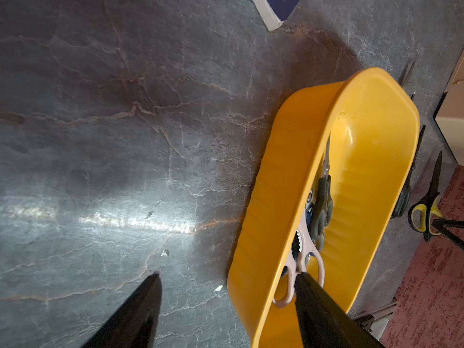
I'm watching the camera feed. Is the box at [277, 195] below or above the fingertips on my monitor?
above
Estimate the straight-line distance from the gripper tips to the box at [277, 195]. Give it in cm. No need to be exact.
8 cm
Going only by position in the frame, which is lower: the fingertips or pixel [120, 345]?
pixel [120, 345]
